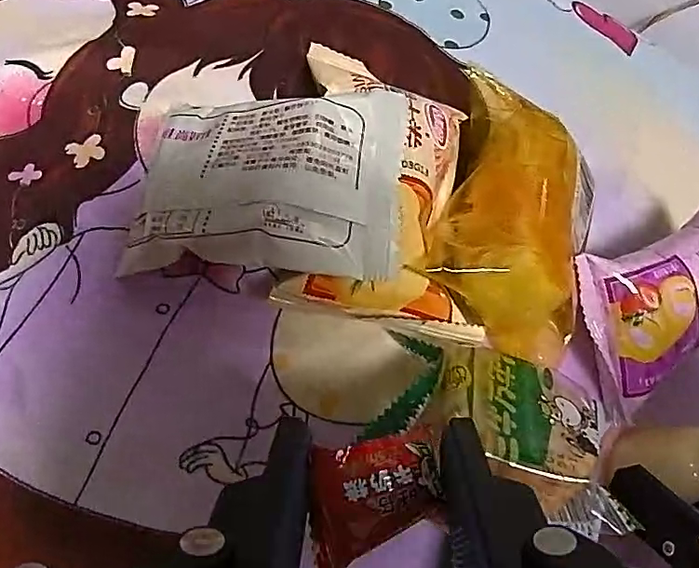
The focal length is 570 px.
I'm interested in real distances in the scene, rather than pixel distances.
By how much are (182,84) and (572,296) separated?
155 millimetres

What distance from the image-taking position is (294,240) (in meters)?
0.142

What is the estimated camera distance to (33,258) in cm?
15.9

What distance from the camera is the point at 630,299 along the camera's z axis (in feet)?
0.600

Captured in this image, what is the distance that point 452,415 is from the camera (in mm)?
141

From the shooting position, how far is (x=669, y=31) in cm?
36.5

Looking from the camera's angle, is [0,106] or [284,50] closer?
[0,106]

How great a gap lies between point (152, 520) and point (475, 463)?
3.71 inches

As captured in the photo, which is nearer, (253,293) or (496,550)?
(496,550)

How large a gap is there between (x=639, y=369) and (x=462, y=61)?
0.526ft

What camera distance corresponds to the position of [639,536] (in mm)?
161

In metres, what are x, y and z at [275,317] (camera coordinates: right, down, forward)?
(-0.023, 0.010, 0.174)

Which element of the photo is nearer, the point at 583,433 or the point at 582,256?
the point at 583,433

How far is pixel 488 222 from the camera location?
0.176 meters

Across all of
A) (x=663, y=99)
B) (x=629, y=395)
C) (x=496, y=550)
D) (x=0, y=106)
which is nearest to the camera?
(x=496, y=550)

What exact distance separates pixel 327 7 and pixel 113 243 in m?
0.150

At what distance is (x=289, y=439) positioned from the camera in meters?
0.109

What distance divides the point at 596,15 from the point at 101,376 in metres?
0.356

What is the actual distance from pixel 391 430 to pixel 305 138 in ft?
0.265

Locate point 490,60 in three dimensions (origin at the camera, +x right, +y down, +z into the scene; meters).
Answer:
(0.069, -0.111, 0.262)

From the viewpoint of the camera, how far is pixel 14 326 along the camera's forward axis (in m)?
0.149

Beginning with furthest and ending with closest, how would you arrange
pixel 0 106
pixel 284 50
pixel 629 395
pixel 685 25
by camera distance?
pixel 685 25
pixel 284 50
pixel 629 395
pixel 0 106

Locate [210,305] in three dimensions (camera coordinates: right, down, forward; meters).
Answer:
(-0.042, 0.007, 0.170)
